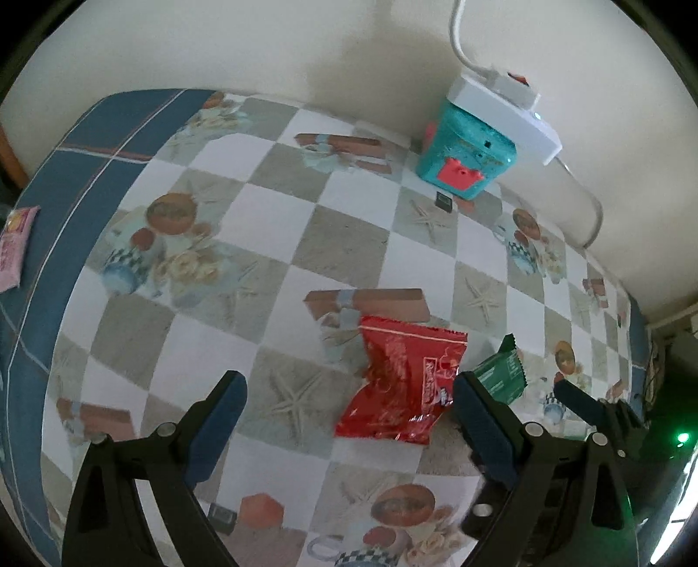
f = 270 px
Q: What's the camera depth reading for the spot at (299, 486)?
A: about 14.6 cm
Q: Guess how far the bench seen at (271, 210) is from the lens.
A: about 20.3 cm
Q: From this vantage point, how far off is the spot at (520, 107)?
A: about 15.2 cm
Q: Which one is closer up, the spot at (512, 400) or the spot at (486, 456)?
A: the spot at (486, 456)
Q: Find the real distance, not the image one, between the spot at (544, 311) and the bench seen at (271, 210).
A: about 30.1 cm
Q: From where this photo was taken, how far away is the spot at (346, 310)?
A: about 19.2 cm
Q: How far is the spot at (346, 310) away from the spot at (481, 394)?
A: about 11.9 cm
